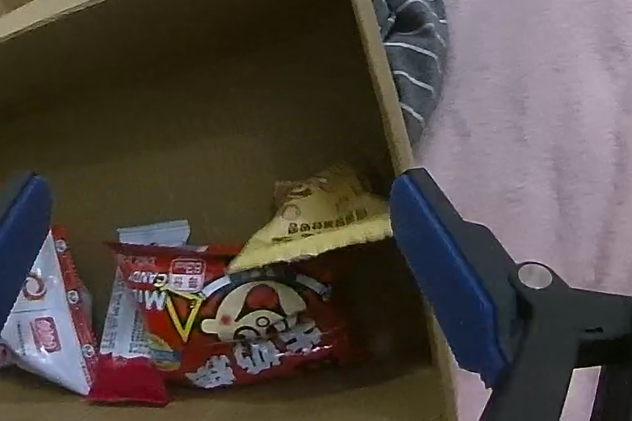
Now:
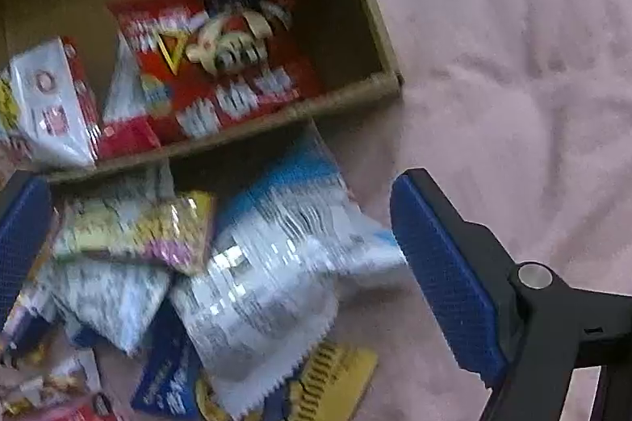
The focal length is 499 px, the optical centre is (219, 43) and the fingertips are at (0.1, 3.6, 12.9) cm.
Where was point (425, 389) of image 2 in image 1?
out of view
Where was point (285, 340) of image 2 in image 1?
out of view
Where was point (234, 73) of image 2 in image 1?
[256, 339]
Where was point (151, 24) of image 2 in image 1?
[158, 276]
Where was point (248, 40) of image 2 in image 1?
[276, 317]
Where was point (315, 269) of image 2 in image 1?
out of view
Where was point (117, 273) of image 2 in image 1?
out of view
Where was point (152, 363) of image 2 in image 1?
out of view
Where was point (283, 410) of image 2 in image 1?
out of view
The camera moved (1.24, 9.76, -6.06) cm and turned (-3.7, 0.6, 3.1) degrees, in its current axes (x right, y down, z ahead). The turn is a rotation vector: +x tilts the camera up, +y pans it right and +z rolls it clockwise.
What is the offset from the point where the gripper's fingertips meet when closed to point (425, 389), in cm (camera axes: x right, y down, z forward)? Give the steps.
Match in image 1: out of view, so can't triangulate
Depth by eye ~ 16.1 cm
Right of the camera ~ 8.8 cm
Down from the camera ~ 14.7 cm
From the fingertips = (right, down, depth) - fingertips = (8.8, 14.7, 16.1) - (0.1, 3.6, 12.9) = (8.7, 11.1, 3.2) cm
Between the fingers? no
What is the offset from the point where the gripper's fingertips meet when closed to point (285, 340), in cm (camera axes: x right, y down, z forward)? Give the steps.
Match in image 1: out of view, so can't triangulate
Depth by eye ~ 17.1 cm
Right of the camera ~ 2.6 cm
Down from the camera ~ 11.8 cm
From the fingertips = (right, down, depth) - fingertips = (2.6, 11.8, 17.1) - (0.1, 3.6, 12.9) = (2.5, 8.2, 4.2) cm
Between the fingers? no
